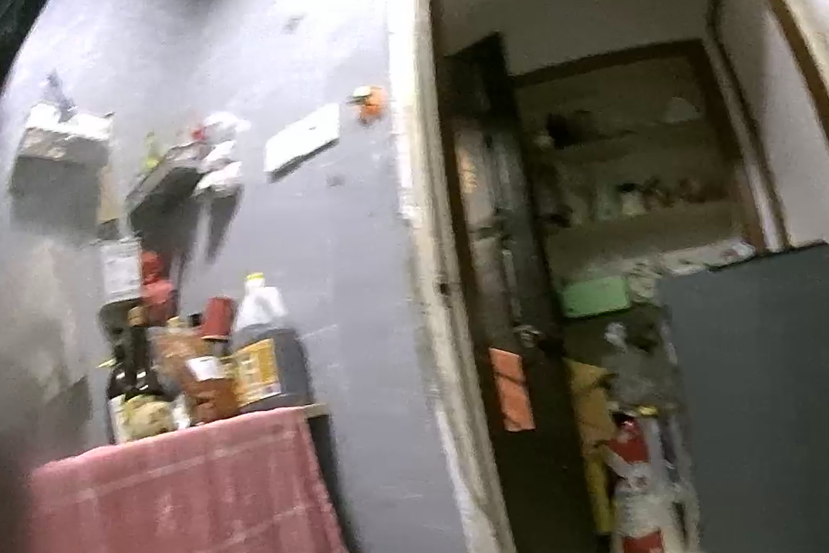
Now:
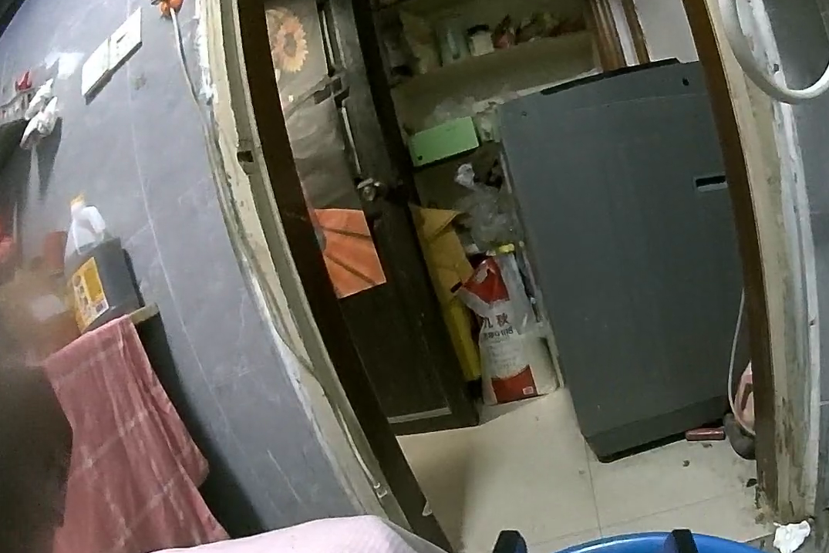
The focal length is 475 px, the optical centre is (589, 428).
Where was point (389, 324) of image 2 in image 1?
[530, 469]
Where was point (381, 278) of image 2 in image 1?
[529, 424]
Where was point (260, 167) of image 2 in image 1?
[455, 303]
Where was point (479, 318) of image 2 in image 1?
[616, 476]
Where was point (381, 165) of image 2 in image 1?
[543, 315]
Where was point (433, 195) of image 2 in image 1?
[580, 349]
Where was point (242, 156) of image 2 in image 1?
[440, 288]
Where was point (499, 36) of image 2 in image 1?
[647, 197]
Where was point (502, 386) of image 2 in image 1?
[632, 544]
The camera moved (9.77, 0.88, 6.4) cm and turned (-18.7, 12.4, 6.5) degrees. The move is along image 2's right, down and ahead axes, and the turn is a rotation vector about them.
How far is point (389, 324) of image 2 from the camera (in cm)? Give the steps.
Match in image 1: (530, 469)
Lens distortion: too large to triangulate
Depth ~ 137.1 cm
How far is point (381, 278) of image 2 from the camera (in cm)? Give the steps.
Match in image 1: (529, 424)
Lens distortion: too large to triangulate
Depth ~ 129.1 cm
